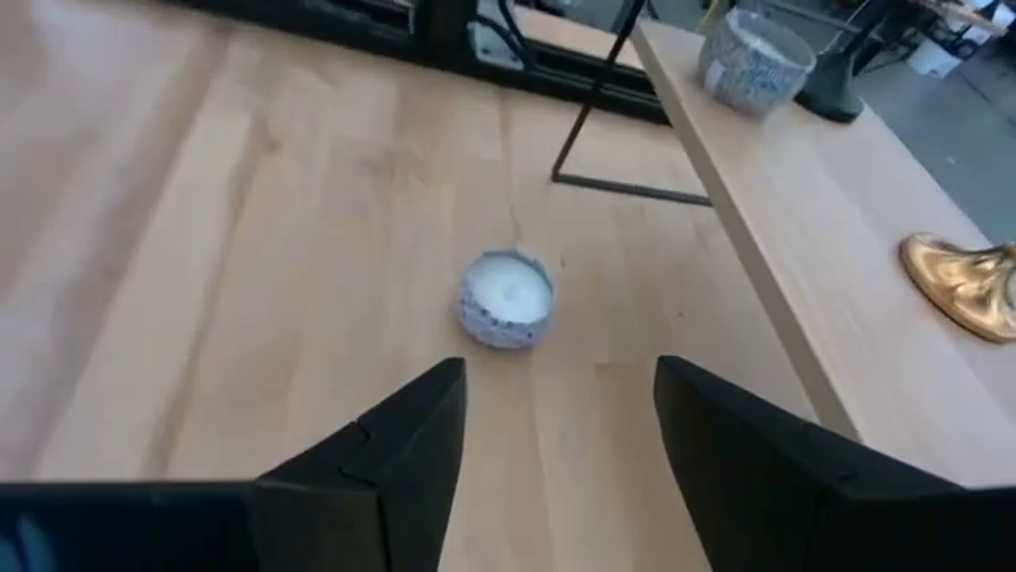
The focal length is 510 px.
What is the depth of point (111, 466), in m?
0.23
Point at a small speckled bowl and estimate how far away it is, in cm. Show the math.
Position in the image: (502, 334)
Edges: (462, 279), (550, 319)
Size in the image = √((550 − 462)² + (319 − 279)²) = 97 px
Physical size ≈ 5.9 cm
Distance from the camera = focal length × physical size ÷ size in the image = 510 × 5.9 ÷ 97 = 31.0 cm
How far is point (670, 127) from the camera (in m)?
0.58
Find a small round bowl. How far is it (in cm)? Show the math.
Position in the image: (756, 57)
Edges: (705, 40), (800, 88)
Size in the image = √((800 − 705)² + (88 − 40)²) = 106 px
Physical size ≈ 6.0 cm
Distance from the camera = focal length × physical size ÷ size in the image = 510 × 6.0 ÷ 106 = 28.9 cm
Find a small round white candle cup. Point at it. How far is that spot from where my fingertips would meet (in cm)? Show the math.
Where the fingertips would meet: at (560, 376), depth ≈ 10.9 cm
Small round white candle cup: at (505, 286), depth ≈ 31.8 cm
Ahead = object depth − fingertip depth = 31.8 − 10.9 = 20.9 cm
Right of the fingertips ≈ -1.4 cm
Down from the fingertips ≈ -2.0 cm
Distance = √(ahead² + right² + down²) = √(20.9² + (-1.4)² + (-2.0)²) = 21.0 cm
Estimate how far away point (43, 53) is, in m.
0.35
